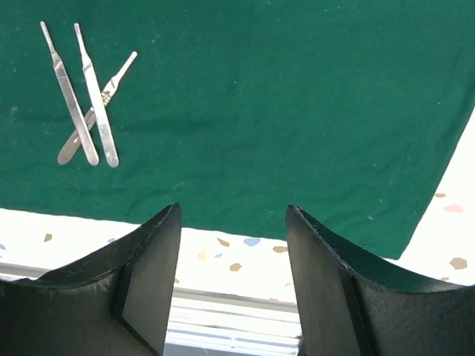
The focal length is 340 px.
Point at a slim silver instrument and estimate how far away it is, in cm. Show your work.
Location: (60, 71)
Endpoints: (41, 21), (95, 164)
Span in pixels = √((95 - 41)² + (164 - 21)²) = 153 px
True span ≈ 12.4 cm
Depth = focal length × true span / span in pixels = 340 × 12.4 / 153 = 27.6 cm
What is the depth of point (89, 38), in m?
0.258
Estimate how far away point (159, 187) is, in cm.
32.0
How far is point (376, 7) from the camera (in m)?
0.233
